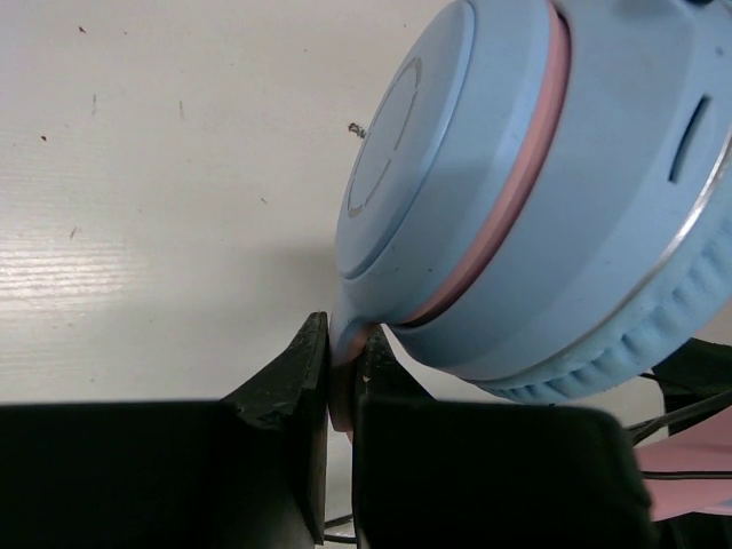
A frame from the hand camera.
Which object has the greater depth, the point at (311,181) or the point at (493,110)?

the point at (311,181)

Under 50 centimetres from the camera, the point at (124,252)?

yes

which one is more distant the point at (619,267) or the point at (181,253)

the point at (181,253)

